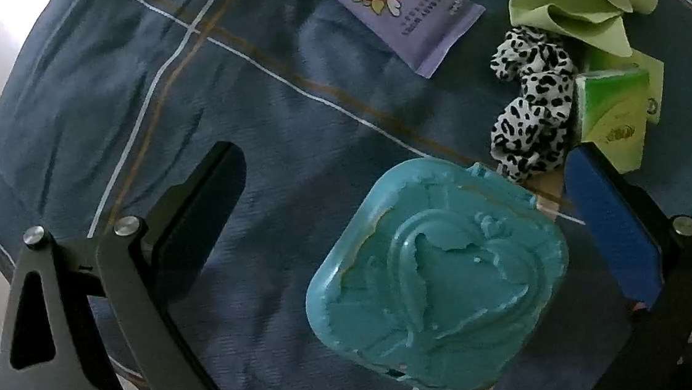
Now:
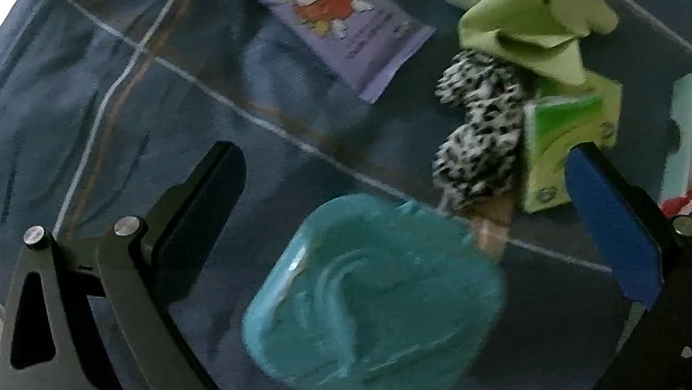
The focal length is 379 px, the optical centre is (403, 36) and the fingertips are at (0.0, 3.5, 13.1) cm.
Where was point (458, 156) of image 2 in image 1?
[514, 127]
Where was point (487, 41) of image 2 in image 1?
[538, 17]
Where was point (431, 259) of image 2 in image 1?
[499, 220]
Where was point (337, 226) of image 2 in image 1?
[407, 187]
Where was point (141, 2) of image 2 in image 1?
out of view
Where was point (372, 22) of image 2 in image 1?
[426, 0]
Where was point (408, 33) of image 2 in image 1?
[461, 11]
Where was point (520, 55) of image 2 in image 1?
[571, 30]
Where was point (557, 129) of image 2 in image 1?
[605, 103]
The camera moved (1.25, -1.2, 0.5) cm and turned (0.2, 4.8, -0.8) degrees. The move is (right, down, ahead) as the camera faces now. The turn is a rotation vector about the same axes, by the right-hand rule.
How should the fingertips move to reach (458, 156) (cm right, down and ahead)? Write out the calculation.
In image 1: (514, 127)
Lens distortion: small
Corrected for the turn = (514, 127) rotated by (-0.2, -4.8, 0.8) degrees = (479, 128)
Parallax in y = 128 − 156 = -28 px
Pixels from centre = 128 − 36 = 92 px
Depth = (focal length × move down − pixels from centre × move ahead) / parallax = (379 × (-1.2) − 92 × 0.5) / (-28) = (-454.8 − 46) / (-28) = -500.8 / (-28) = 17.9 cm
Right of the camera ≈ 2.7 cm
Down from the camera ≈ 5.9 cm
From the fingertips = (right, down, depth) − fingertips = (2.7, 5.9, 17.9) − (0.0, 3.5, 13.1) = (2.7, 2.4, 4.8) cm
If I closed now, would that point be between the fingertips? no
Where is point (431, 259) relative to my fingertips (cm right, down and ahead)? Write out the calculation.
In image 1: (499, 220)
Lens distortion: too large to triangulate
Depth ≈ 11.1 cm
Right of the camera ≈ 1.0 cm
Down from the camera ≈ 7.5 cm
From the fingertips = (right, down, depth) − fingertips = (1.0, 7.5, 11.1) − (0.0, 3.5, 13.1) = (1.0, 4.0, -2.0) cm
If I closed now, would that point be between the fingertips? no
